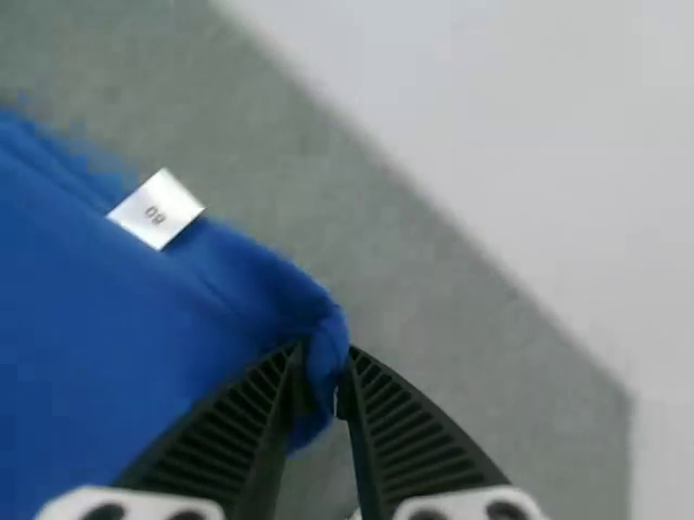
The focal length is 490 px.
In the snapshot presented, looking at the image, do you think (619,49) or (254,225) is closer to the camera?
(254,225)

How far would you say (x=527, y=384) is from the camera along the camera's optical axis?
398 millimetres

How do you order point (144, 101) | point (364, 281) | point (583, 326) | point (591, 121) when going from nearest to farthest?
1. point (144, 101)
2. point (364, 281)
3. point (591, 121)
4. point (583, 326)

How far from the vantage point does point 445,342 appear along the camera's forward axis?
347 millimetres

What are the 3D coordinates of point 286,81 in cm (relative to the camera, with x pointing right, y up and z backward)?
(-4.6, 11.7, -31.9)

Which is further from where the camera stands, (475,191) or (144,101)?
(475,191)

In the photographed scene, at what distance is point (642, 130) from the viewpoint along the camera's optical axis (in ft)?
1.185

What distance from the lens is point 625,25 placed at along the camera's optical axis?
327 mm

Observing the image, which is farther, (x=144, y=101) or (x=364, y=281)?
(x=364, y=281)

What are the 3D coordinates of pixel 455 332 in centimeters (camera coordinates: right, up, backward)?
(7.2, -5.2, -35.7)

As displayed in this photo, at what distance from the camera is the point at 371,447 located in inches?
3.60

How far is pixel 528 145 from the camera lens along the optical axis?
15.43 inches

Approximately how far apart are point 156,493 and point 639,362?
537mm

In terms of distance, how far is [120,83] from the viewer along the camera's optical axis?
0.250 meters

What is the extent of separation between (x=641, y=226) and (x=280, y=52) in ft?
1.028

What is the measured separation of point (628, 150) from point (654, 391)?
28.6cm

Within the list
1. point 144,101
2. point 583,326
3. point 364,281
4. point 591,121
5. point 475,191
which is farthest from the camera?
point 583,326

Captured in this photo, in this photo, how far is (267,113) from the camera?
30.1cm

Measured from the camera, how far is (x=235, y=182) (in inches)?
10.81

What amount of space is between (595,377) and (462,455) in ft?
1.466

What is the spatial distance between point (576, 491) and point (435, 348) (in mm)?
191

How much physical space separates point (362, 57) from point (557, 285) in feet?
0.903

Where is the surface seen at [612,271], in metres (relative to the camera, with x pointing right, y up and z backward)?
(0.229, -0.010, -0.442)
